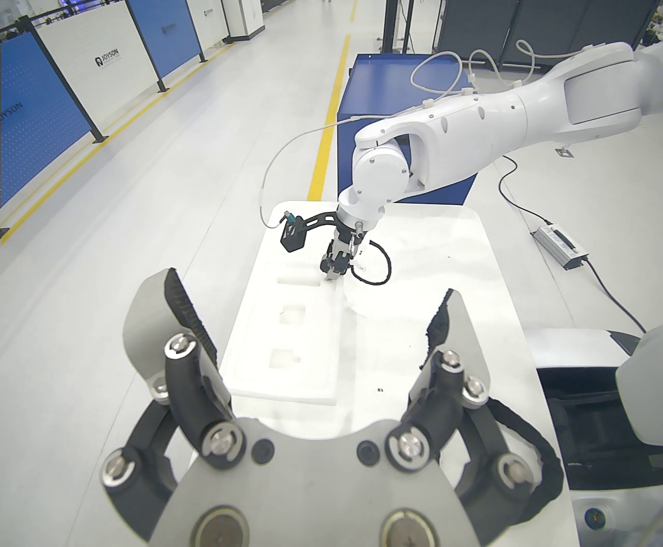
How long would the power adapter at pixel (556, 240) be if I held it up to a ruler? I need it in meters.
0.28m.

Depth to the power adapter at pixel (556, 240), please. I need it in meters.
1.28m.

